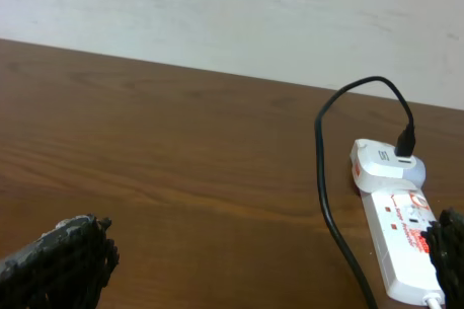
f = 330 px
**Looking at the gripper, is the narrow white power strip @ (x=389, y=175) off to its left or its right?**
right

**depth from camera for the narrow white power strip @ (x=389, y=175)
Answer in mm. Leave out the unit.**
342

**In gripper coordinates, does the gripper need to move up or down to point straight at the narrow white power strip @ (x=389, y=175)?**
down

